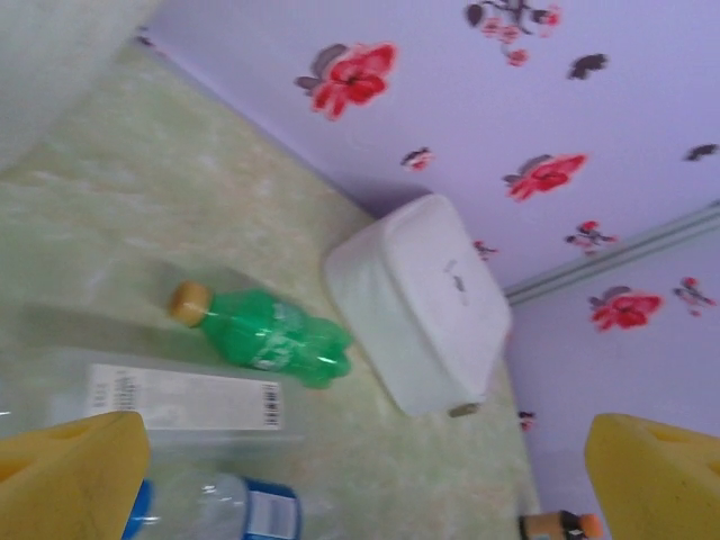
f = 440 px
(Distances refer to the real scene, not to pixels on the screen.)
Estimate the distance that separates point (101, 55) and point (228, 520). 26.0 centimetres
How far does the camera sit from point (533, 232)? 77.5 centimetres
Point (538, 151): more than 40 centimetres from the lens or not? yes
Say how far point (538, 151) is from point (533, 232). 19.3 centimetres
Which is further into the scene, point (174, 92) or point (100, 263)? point (174, 92)
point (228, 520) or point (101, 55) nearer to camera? point (101, 55)
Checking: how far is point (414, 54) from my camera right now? 49.0 centimetres
